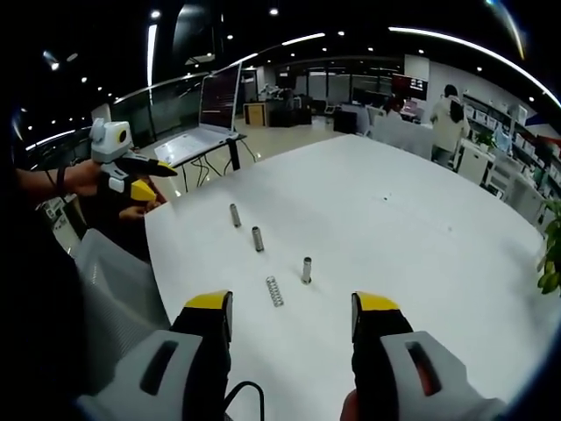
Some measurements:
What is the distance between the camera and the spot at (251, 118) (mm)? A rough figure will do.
4809
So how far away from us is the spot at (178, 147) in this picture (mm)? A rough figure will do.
542
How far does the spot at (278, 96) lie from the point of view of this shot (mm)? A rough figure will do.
4664
